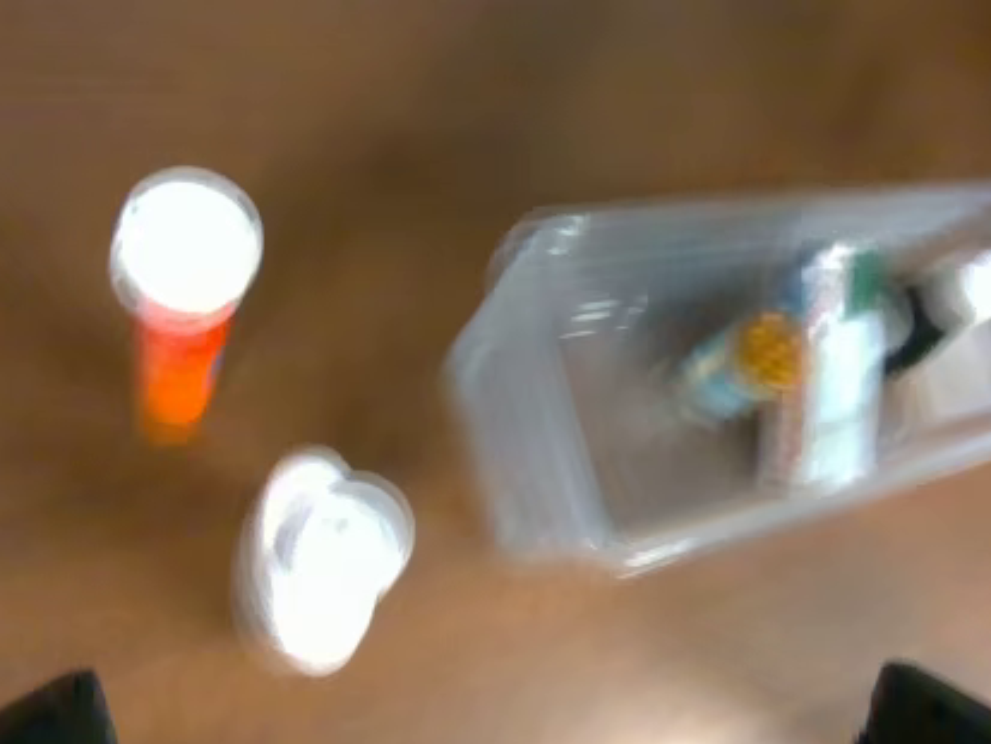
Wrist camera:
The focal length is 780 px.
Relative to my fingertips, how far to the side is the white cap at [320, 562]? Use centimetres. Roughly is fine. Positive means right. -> -5
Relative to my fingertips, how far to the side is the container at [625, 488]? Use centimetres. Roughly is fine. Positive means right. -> 6
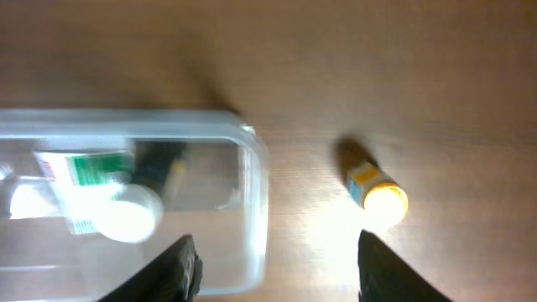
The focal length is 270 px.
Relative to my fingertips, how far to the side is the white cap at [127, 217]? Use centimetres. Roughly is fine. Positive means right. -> -8
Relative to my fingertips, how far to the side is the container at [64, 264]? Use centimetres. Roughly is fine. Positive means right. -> -23
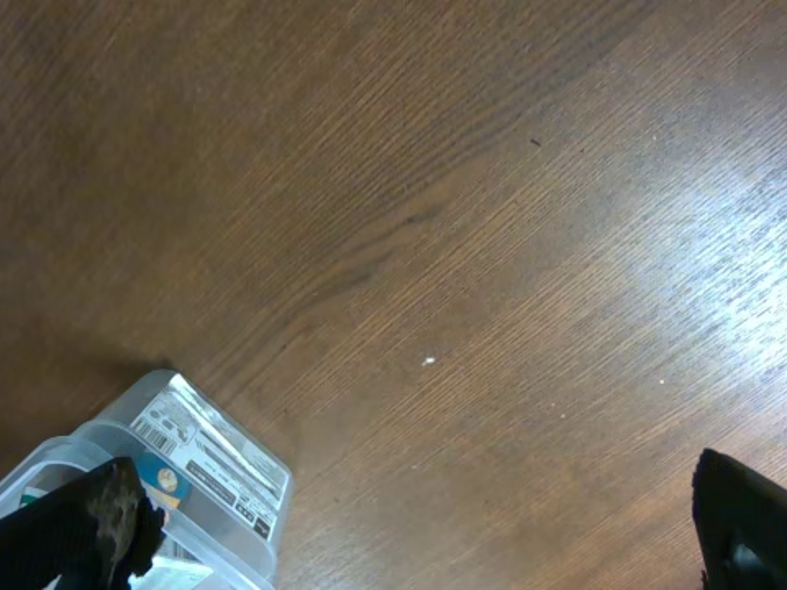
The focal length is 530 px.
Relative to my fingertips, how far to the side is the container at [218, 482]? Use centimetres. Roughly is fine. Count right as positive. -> -9
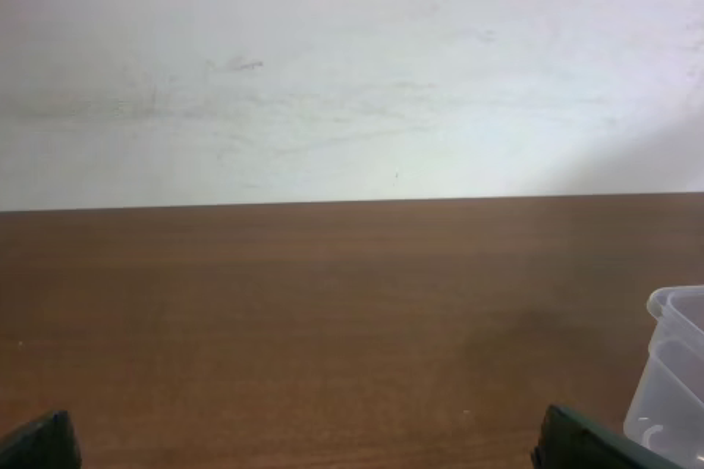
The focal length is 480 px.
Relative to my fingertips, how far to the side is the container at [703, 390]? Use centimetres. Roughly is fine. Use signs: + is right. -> 20
